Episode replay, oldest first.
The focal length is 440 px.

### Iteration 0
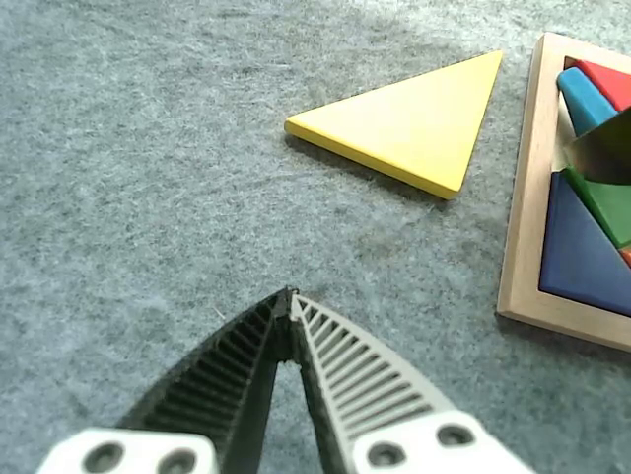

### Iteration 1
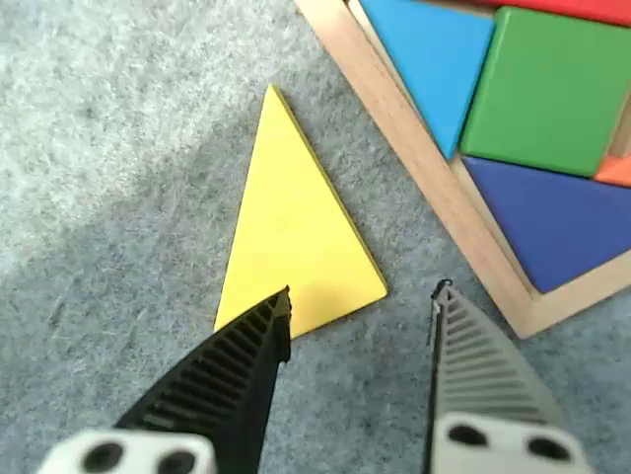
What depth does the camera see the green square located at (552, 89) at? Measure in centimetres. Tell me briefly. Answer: The depth is 11.1 centimetres.
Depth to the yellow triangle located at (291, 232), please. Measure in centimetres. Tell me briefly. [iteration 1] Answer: Roughly 12.9 centimetres.
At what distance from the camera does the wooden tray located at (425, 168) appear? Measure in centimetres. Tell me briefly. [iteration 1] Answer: Depth: 12.2 centimetres.
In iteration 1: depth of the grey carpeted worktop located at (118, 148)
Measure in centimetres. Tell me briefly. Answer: Around 13.3 centimetres.
